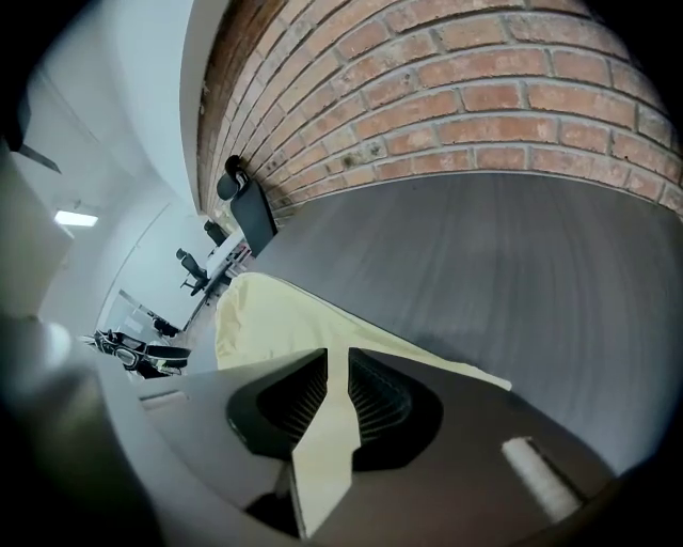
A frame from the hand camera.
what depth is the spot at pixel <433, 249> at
20.7 cm
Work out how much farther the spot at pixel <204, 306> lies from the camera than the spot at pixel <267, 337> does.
273.8 cm
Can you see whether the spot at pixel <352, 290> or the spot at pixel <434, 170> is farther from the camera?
the spot at pixel <434, 170>
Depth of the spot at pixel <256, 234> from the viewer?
83.9 cm
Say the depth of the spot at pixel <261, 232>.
78.2 cm
